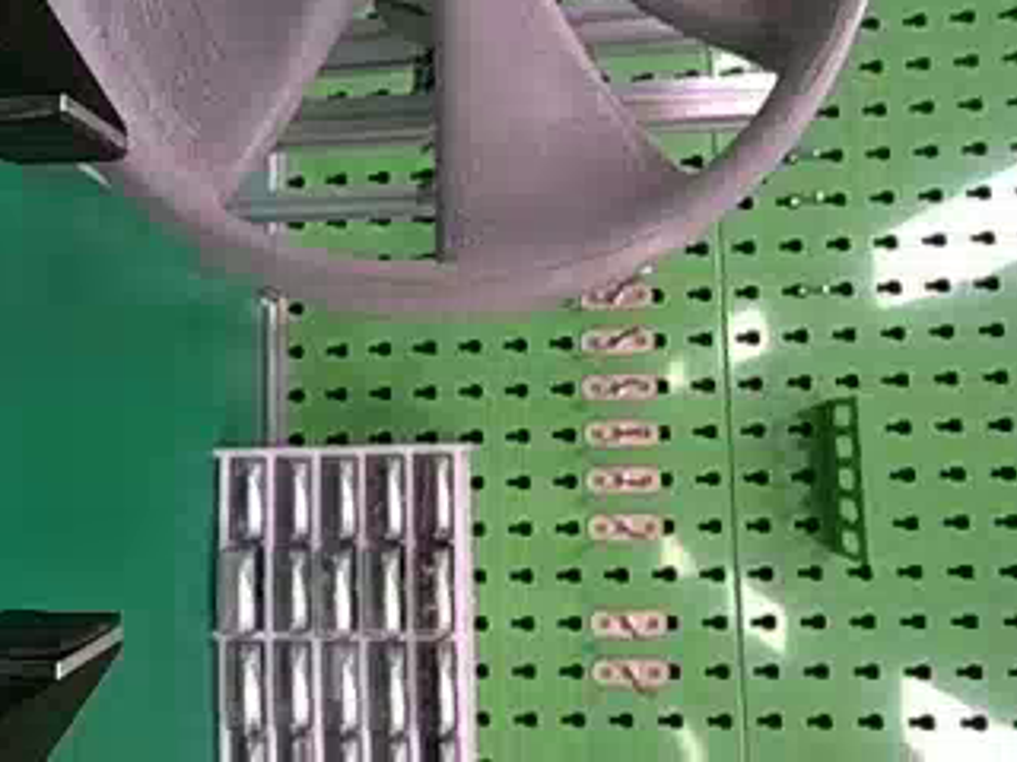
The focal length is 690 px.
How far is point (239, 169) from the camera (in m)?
0.235
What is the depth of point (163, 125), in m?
0.221
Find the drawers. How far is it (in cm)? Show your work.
Pixel: (341, 633)
Edges: (214, 603), (468, 603)
Size in pixels = 468 - 214 = 254 px
Physical size ~ 21.8 cm
Depth = focal length * physical size / size in pixels = 690 * 21.8 / 254 = 59.2 cm
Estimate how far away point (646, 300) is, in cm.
74.0
